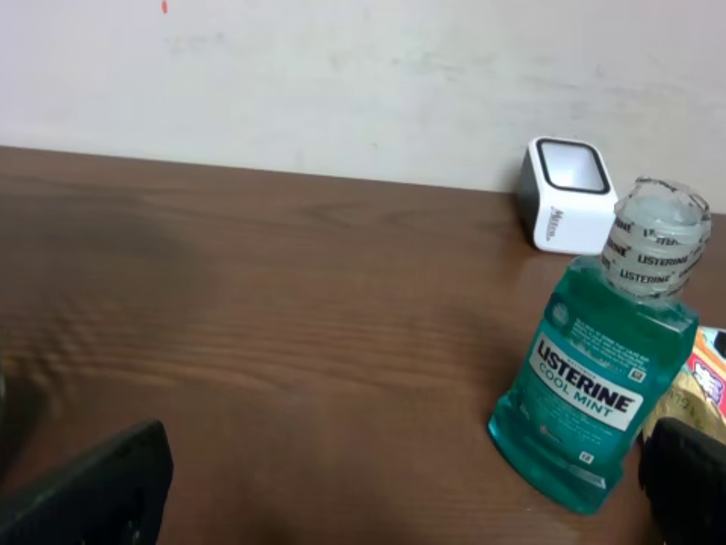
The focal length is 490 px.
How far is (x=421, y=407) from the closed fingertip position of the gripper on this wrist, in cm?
23.4

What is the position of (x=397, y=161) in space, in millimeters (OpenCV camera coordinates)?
(43, -136, 599)

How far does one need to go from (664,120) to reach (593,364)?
49.3 cm

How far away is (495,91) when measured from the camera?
0.554 m

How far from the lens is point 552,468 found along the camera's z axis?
261 mm

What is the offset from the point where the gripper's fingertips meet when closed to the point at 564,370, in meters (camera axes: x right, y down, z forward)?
(0.092, 0.014, 0.138)

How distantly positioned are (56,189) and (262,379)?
1.129 feet

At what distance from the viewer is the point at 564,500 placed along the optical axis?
10.30 inches

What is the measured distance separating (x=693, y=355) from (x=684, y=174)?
0.414 meters

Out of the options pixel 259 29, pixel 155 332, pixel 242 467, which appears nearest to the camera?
pixel 242 467

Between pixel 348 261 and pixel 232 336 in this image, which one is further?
pixel 348 261

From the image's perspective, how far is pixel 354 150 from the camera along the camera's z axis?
593 millimetres

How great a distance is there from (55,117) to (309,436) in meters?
0.500

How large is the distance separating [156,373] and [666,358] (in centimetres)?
29.3

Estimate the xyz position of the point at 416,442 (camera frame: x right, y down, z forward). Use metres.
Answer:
(0.033, 0.104, 0.297)

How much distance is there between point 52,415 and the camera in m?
0.296

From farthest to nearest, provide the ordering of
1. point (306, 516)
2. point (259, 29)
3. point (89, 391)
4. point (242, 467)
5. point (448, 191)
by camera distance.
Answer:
point (448, 191), point (259, 29), point (89, 391), point (242, 467), point (306, 516)

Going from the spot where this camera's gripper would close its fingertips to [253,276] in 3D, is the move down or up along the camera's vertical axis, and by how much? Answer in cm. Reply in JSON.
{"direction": "up", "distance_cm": 3.1}

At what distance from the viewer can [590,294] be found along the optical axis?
0.216 meters

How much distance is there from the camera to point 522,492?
274 mm

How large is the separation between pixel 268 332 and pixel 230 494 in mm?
128

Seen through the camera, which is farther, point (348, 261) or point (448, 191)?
point (448, 191)

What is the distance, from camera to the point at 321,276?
1.420ft

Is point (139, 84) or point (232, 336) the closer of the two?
point (232, 336)

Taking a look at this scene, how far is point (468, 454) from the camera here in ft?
0.960

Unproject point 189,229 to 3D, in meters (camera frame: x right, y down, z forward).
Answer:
(-0.162, -0.041, 0.478)

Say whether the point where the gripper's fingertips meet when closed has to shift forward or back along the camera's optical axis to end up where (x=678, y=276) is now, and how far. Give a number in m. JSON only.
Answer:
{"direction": "forward", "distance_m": 0.097}
